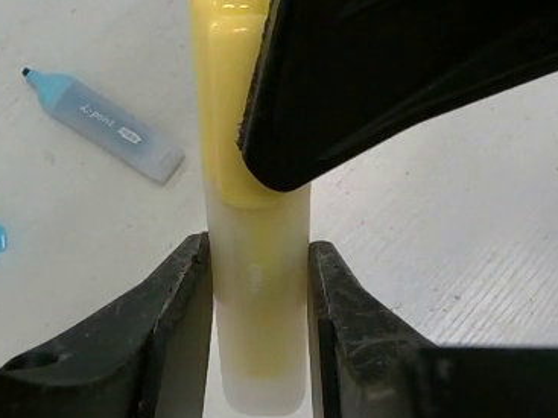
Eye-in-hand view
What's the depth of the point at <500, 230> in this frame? About 0.324 m.
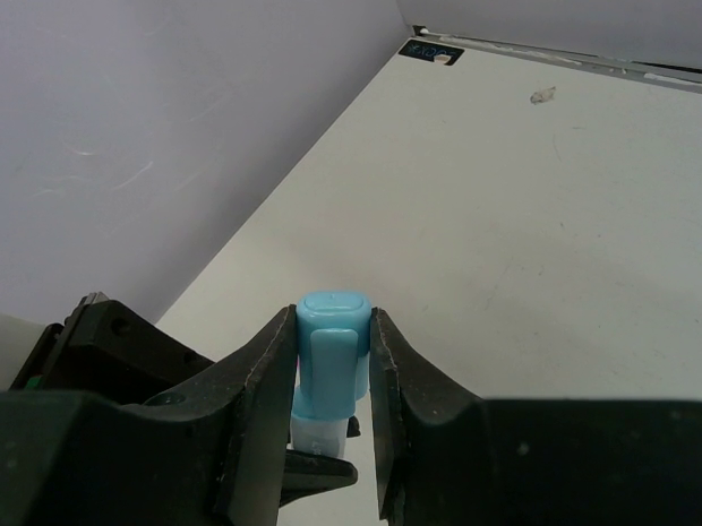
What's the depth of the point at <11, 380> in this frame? About 0.153 m.
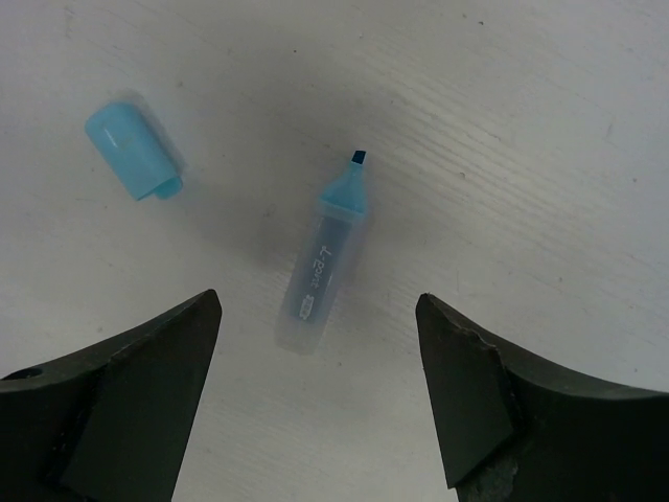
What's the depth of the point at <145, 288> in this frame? About 0.215 m.
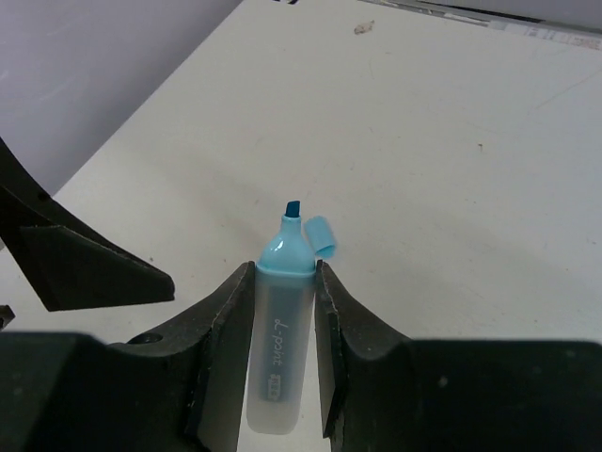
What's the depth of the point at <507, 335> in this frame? About 0.311 m.
